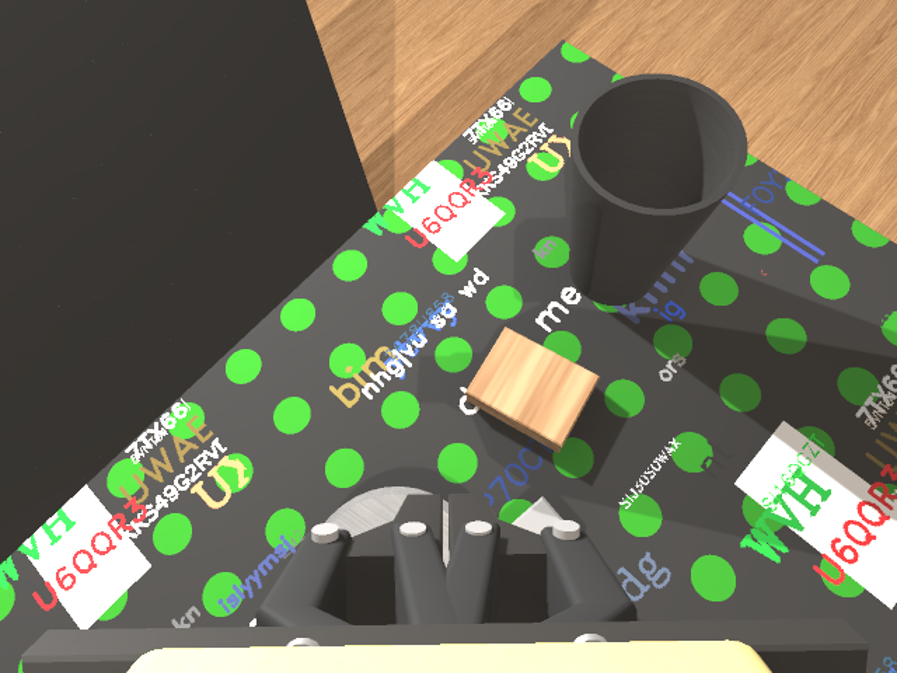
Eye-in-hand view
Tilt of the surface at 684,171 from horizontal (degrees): 85
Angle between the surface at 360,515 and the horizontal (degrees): 0
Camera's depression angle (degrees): 69
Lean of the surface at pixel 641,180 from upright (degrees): 6
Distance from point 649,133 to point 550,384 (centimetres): 13.0
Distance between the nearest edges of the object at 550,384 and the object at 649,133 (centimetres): 4.2
